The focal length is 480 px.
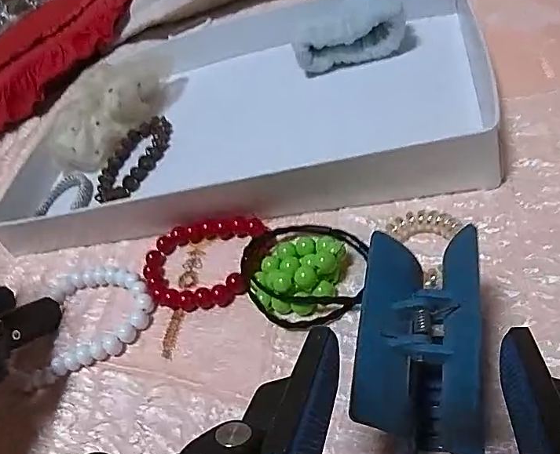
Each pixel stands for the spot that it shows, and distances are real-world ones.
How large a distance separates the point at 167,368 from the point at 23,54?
0.471m

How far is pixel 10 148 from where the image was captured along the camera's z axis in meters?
0.487

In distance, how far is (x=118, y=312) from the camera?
24.1cm

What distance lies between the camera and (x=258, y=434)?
0.272ft

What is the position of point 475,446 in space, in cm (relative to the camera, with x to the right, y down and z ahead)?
(5.5, 6.7, 12.6)

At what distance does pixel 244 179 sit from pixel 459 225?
9.7 centimetres

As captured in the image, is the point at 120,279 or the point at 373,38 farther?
the point at 373,38

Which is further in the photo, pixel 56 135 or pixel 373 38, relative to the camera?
pixel 56 135

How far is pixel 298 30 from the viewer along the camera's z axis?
316mm

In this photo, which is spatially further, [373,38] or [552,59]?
[373,38]

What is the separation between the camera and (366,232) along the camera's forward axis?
21.3 centimetres

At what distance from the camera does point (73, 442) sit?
7.69 inches

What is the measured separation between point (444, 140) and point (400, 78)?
0.384ft

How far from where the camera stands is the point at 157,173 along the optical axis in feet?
1.015

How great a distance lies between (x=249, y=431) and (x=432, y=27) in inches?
12.82

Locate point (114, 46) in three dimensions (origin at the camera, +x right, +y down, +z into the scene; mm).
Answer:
(-202, -202, 514)

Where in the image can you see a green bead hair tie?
(300, 270)

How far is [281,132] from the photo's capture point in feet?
0.951

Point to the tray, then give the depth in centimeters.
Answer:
(249,200), 23.2 centimeters

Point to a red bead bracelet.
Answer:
(206, 262)
